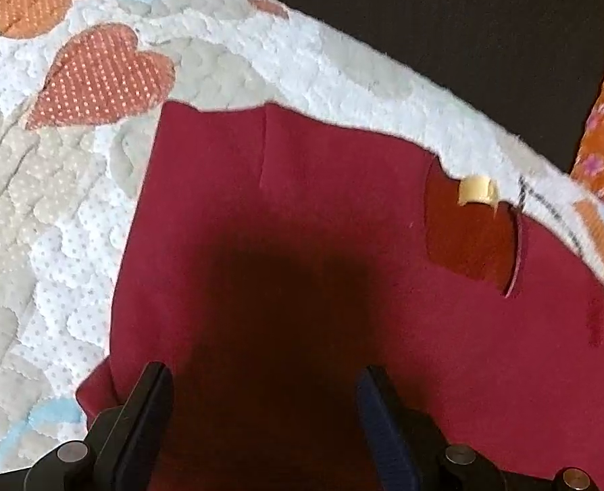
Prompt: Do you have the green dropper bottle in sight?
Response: nope

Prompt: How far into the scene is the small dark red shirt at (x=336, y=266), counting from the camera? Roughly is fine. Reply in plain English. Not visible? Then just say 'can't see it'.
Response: The small dark red shirt at (x=336, y=266) sits 21 cm from the camera.

